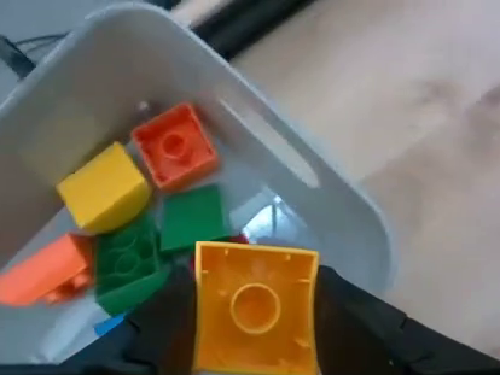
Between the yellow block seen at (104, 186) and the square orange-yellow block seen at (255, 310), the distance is 11.7 centimetres.
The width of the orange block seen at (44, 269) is 2.6 centimetres.
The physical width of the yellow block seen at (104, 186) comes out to 3.9 centimetres.
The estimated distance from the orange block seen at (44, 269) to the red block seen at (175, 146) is 8.5 centimetres.
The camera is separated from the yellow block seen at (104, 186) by 18.7 centimetres.
